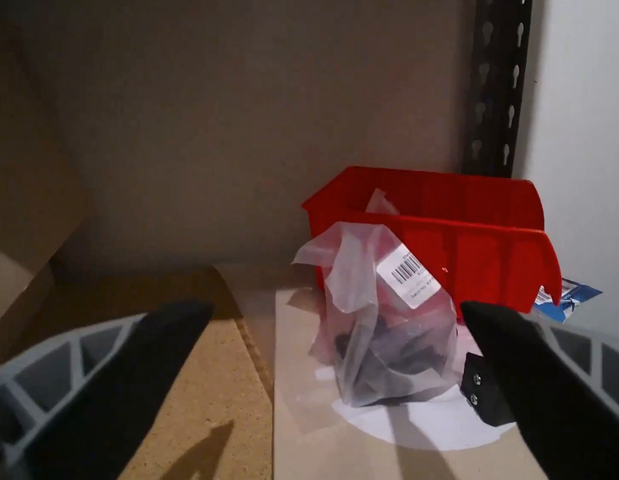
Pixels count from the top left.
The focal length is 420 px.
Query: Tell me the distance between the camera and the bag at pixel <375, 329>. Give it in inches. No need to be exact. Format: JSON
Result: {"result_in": 8}
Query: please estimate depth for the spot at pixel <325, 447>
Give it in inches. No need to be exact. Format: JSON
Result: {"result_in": 8}
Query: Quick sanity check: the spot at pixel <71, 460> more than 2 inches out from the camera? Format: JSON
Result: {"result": true}
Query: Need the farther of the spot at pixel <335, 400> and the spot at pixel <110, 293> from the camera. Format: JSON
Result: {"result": "spot at pixel <110, 293>"}
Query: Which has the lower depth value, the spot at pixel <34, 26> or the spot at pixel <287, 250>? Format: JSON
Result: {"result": "spot at pixel <34, 26>"}
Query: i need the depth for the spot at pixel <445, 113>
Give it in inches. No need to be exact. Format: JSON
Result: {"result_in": 16}
